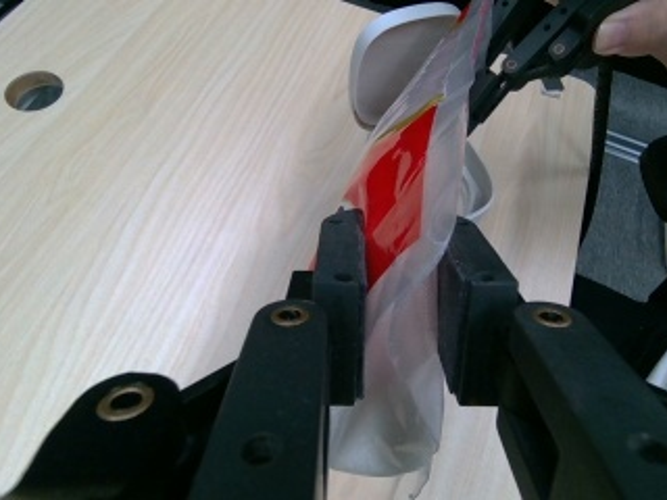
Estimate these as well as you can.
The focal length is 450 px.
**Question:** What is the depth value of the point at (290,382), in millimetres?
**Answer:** Roughly 62 mm.

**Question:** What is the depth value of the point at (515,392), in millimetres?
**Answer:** Roughly 77 mm.

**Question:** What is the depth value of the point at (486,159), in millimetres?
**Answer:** Roughly 423 mm.

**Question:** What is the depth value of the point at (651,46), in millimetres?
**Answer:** Roughly 222 mm.

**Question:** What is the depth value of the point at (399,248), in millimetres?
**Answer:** Roughly 96 mm.

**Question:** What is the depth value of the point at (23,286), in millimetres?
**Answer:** Roughly 348 mm.

